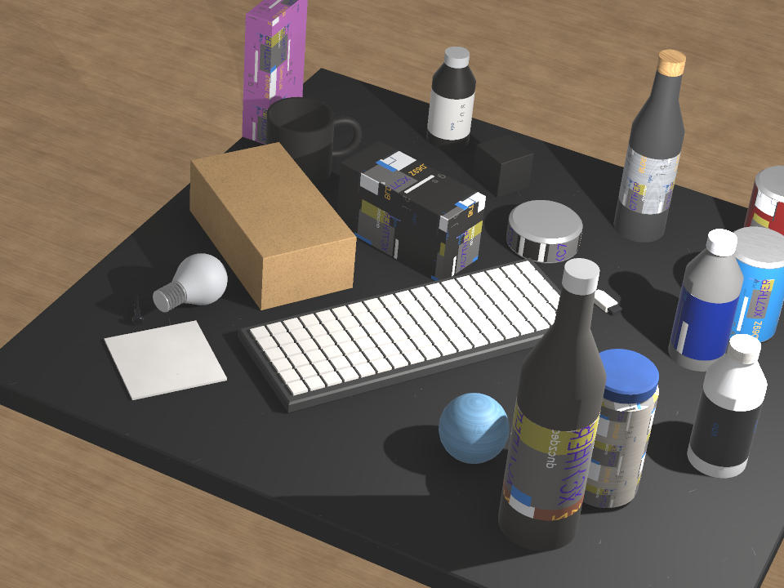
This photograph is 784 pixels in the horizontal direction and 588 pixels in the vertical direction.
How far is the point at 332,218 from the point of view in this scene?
1.96 m

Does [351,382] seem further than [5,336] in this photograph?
No

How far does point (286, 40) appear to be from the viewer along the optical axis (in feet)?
7.02

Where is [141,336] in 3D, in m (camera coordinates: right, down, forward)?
(-0.262, 0.045, 1.876)

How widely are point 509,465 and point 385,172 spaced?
475mm

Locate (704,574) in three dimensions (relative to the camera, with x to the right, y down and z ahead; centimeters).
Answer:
(29.1, 26.1, 166.7)

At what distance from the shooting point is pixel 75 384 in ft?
5.95

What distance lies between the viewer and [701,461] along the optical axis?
1772mm

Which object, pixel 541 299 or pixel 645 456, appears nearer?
pixel 645 456

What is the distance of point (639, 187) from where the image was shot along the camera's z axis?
6.714 ft

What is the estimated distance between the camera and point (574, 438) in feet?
5.22

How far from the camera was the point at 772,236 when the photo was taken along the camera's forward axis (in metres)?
1.92

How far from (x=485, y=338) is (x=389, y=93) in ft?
1.72

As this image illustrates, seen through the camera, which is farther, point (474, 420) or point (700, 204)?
point (700, 204)

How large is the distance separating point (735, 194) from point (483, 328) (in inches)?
64.82

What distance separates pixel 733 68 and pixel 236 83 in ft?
3.50

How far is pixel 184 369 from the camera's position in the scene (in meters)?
1.84

